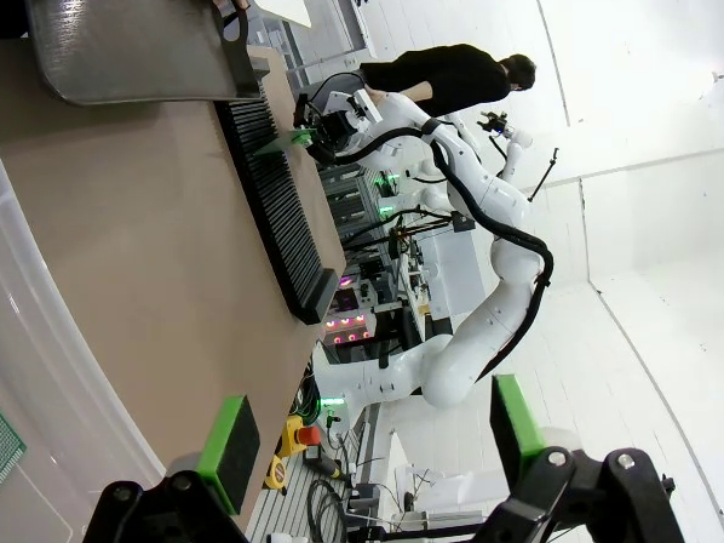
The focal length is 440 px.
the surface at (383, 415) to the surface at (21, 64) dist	409 cm
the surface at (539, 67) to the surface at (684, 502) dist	392 cm
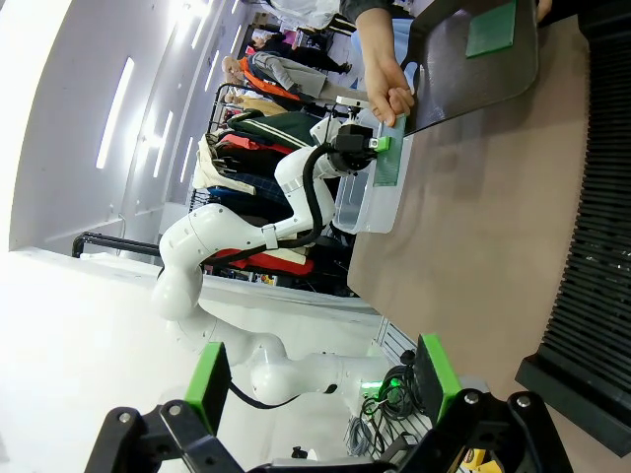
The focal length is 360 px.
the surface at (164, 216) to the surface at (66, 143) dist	433 cm
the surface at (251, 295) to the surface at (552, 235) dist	183 cm
